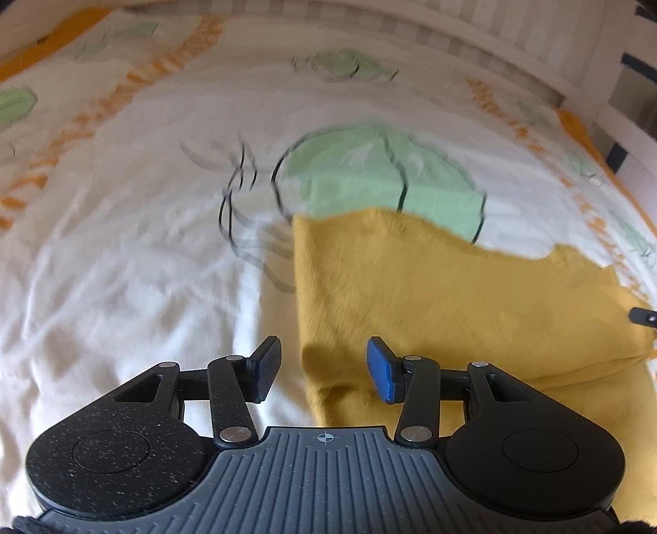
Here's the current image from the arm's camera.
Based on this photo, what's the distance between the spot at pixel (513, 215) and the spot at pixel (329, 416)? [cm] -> Looks like 31.7 cm.
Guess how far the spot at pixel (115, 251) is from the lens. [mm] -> 186 mm, roughly.
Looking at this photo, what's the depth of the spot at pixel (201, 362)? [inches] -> I'd say 6.1 in.
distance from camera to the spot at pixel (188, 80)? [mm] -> 421 mm.
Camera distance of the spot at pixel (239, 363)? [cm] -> Somewhere near 10.5 cm.
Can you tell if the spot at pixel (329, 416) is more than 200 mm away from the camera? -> No
